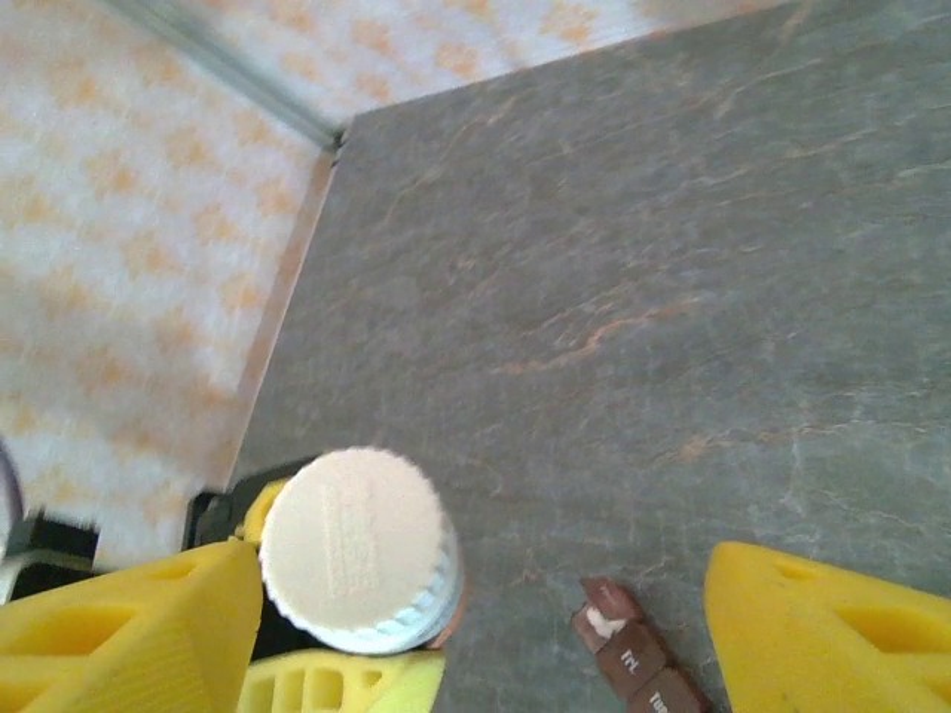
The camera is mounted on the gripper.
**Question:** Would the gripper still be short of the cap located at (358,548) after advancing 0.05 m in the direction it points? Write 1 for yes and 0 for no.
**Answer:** 0

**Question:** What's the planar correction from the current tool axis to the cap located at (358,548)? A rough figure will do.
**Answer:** 3 cm left, 2 cm down

